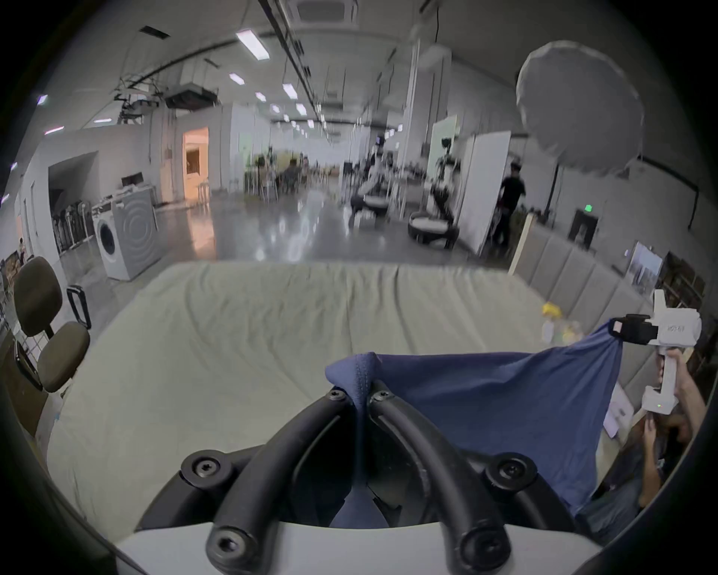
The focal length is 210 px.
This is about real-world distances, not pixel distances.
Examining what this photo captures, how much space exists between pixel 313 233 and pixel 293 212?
1.398 m

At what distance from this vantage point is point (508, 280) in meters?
1.038

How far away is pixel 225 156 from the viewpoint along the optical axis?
189.41 inches

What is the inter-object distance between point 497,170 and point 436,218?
1.115 metres

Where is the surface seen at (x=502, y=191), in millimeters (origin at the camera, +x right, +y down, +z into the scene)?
(2704, -1823, 3168)

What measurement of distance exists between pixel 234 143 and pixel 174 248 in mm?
4855

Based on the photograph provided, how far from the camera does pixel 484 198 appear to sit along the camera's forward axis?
247.7 centimetres

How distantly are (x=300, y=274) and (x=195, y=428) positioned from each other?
658mm

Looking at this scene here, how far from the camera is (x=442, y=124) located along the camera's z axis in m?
3.114

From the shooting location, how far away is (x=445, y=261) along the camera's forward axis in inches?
97.87

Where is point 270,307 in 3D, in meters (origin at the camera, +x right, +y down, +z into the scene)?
(-0.287, 0.060, 0.645)

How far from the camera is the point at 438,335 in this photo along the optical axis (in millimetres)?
619

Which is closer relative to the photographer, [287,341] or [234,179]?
[287,341]

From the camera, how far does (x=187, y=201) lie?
183.39 inches

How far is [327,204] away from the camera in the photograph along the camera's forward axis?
15.088ft

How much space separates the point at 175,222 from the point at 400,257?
14.499 feet

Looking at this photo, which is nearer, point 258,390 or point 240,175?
point 258,390

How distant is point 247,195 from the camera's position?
527.0 cm

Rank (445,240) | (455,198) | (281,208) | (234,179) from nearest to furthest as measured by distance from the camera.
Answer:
(445,240) < (455,198) < (281,208) < (234,179)

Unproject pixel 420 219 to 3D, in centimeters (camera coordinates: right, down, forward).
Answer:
(84.8, -95.2, 279.1)

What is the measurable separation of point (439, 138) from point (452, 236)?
2367 millimetres

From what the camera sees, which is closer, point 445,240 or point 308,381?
point 308,381

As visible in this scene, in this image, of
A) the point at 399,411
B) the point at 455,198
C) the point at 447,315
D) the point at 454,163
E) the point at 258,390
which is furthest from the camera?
the point at 455,198
